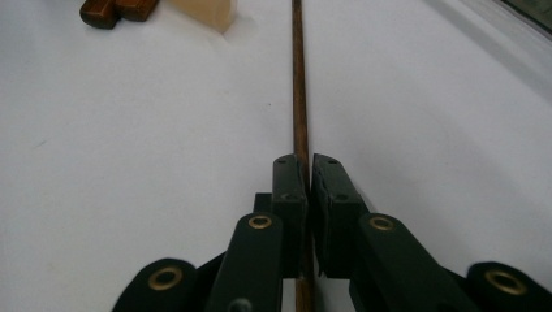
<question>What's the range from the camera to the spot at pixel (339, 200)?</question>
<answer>About 7.0 centimetres.</answer>
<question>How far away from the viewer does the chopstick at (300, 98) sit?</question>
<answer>Roughly 13.0 centimetres.</answer>
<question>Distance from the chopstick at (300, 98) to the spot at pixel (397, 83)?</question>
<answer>Estimated: 4.6 centimetres.</answer>
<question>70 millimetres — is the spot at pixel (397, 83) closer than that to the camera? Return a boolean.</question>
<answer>false</answer>
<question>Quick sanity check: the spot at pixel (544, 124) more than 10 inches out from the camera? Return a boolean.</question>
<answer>false</answer>
